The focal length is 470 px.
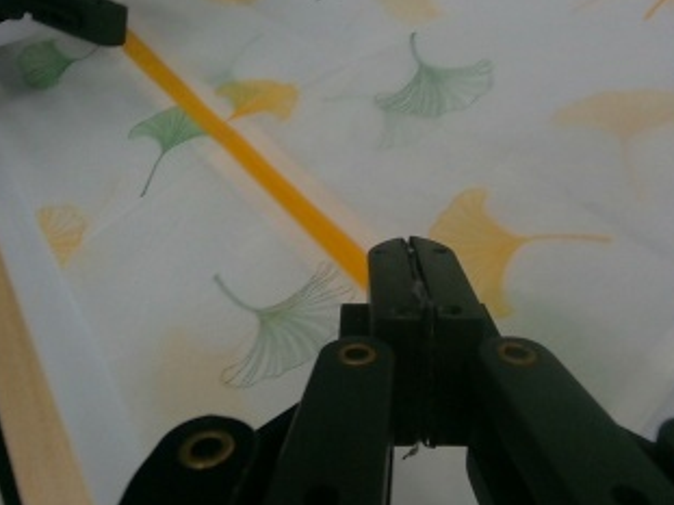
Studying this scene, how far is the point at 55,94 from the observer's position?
0.290 m

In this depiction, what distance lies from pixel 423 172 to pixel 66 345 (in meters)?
0.160

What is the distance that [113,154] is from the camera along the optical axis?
24.9 cm

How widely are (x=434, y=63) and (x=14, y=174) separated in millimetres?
227

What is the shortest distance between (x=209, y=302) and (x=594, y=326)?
0.455ft

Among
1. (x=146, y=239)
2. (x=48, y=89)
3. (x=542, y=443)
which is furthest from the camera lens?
(x=48, y=89)

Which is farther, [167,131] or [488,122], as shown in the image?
[167,131]

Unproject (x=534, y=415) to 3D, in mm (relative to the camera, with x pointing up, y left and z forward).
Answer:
(-20, -25, 57)

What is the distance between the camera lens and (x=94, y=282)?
20.7 cm

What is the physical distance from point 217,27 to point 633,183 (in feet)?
0.808

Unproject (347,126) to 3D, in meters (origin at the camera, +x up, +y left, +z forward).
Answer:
(0.059, -0.005, 0.220)

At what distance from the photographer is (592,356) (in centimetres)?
13.9

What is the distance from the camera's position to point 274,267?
18.8cm

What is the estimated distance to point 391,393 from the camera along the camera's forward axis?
6.3 cm

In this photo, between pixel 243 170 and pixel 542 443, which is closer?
pixel 542 443

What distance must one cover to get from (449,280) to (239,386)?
10.4 cm

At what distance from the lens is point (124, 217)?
224 mm

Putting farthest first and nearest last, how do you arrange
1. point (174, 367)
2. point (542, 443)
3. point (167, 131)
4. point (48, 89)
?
point (48, 89) > point (167, 131) > point (174, 367) > point (542, 443)

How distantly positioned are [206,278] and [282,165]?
61 mm

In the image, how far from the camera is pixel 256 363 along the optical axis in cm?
17.0

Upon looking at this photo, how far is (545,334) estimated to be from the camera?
146mm

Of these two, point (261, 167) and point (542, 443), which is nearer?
point (542, 443)

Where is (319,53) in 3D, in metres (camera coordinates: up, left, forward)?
(0.108, 0.009, 0.254)
